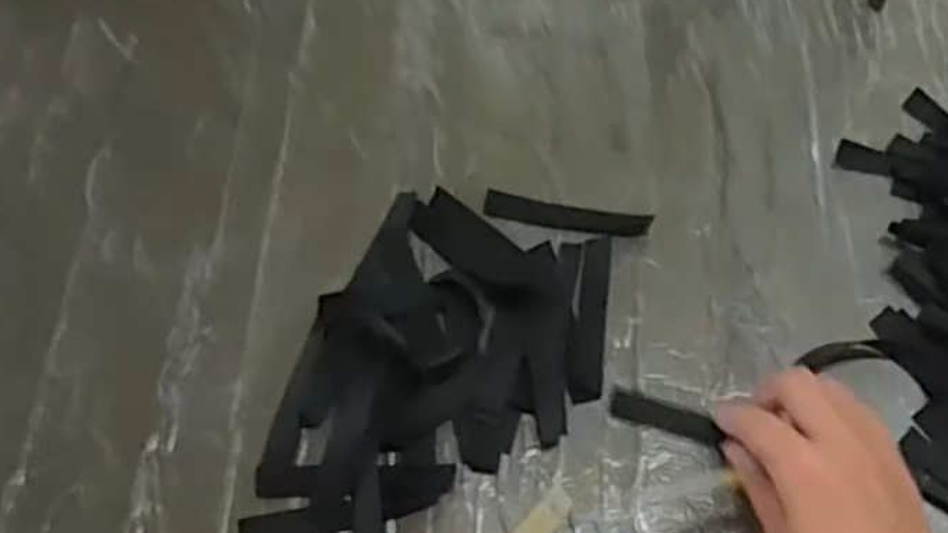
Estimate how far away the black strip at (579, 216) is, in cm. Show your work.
Edge pixels: (483, 203), (649, 230)
Actual span ≈ 9.3 cm
Span in the image = √((649 - 483)² + (230 - 203)²) = 168 px
Focal length ≈ 930 px
Distance = focal length · actual span / span in the image = 930 · 9.3 / 168 = 51.5 cm
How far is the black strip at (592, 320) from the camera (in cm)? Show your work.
Edge pixels: (594, 238), (585, 403)
Actual span ≈ 8.5 cm
Span in the image = √((594 - 585)² + (403 - 238)²) = 165 px
Distance = focal length · actual span / span in the image = 930 · 8.5 / 165 = 47.9 cm
